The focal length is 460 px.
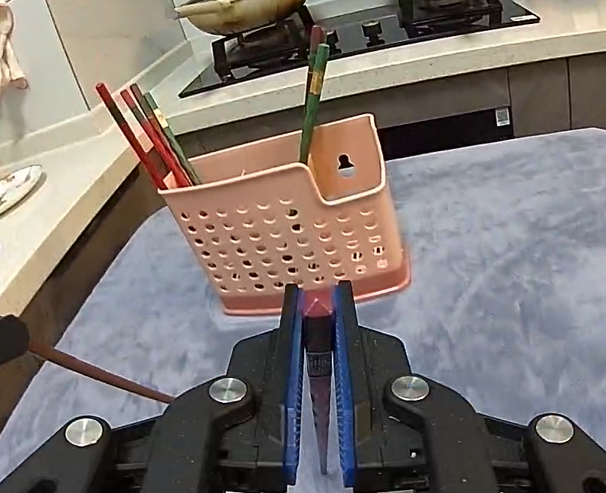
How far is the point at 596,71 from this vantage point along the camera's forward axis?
0.679 metres

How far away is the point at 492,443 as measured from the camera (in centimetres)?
7.5

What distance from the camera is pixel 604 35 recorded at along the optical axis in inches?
24.59

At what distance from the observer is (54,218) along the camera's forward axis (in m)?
0.616

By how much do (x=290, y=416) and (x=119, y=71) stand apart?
42.93 inches

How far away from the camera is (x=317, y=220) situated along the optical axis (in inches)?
14.62

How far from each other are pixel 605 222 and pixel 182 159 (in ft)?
1.333

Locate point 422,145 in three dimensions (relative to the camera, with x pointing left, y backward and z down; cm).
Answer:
(-22.3, -83.4, -18.6)

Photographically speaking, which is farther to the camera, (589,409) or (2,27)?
(2,27)

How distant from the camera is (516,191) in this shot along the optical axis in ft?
1.507

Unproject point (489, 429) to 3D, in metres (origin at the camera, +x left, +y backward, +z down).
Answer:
(-0.034, -0.077, 0.035)

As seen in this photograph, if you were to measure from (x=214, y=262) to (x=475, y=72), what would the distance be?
0.580m

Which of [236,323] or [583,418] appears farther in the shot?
[236,323]

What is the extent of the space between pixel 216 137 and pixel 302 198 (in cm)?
57.2

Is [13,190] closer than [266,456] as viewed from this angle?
No

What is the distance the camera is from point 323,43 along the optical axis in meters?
0.327

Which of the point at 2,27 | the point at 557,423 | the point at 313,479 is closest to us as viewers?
the point at 557,423

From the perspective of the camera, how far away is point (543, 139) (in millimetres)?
518

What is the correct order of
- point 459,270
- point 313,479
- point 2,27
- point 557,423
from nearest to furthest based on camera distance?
point 557,423, point 313,479, point 459,270, point 2,27

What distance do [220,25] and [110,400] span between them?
80.2 centimetres

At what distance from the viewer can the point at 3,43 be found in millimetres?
774

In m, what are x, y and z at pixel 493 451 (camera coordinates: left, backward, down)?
(-0.033, -0.073, 0.038)

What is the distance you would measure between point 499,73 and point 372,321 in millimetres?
564
